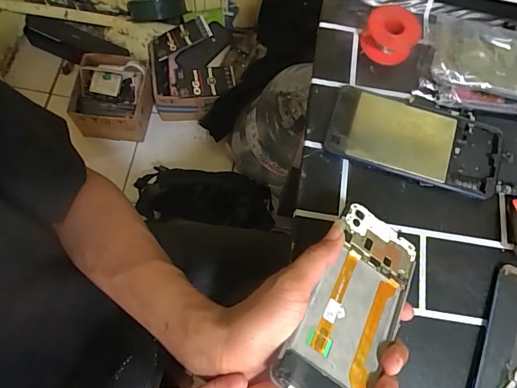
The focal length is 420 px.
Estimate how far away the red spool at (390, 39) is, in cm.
43.0
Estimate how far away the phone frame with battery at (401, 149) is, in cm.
39.9
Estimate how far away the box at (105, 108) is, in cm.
116.1
